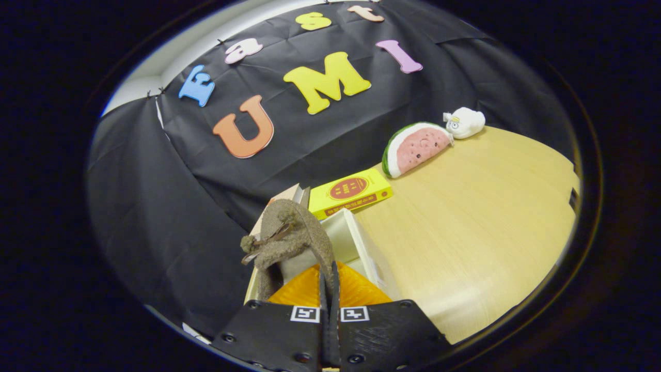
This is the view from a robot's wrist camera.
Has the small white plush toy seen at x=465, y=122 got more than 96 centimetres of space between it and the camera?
no
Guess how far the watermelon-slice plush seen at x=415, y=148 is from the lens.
It's roughly 50.9 centimetres from the lens.
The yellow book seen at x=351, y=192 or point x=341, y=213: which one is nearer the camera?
Point x=341, y=213 is nearer the lens.
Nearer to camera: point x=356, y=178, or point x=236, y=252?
It looks like point x=356, y=178 is nearer.
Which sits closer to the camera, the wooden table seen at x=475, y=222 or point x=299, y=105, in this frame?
the wooden table seen at x=475, y=222
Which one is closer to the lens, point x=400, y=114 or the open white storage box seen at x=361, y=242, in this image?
The open white storage box seen at x=361, y=242.
